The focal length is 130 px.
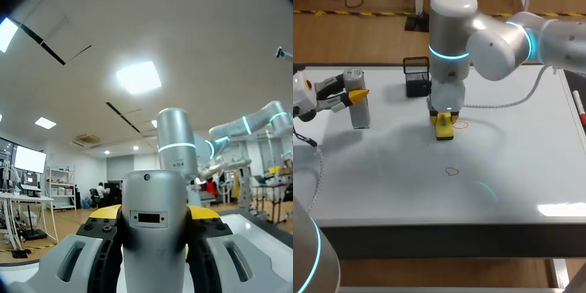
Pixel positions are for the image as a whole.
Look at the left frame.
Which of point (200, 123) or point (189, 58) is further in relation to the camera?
point (200, 123)

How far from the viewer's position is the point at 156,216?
72 mm

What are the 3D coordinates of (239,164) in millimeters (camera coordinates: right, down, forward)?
(1486, 291, 1671)

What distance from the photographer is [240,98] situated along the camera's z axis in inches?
88.03

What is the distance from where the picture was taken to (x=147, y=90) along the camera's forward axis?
2306 mm

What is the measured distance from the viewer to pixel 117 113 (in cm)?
296.6

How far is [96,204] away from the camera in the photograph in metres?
4.630

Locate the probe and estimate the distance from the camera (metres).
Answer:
[155,244], 0.065 metres

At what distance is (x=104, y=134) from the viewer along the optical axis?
4.061 m

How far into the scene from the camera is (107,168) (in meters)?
5.988

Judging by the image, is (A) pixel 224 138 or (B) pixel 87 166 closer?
(A) pixel 224 138

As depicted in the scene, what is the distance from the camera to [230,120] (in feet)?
10.623

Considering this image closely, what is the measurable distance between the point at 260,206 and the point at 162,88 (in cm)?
321.4

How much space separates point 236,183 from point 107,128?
4469mm

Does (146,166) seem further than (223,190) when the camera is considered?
Yes

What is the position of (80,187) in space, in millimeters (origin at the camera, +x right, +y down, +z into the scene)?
(-2747, 1665, 4679)

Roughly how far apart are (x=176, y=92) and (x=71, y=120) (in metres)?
2.729

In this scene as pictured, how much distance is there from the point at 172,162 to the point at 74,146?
218.53 inches
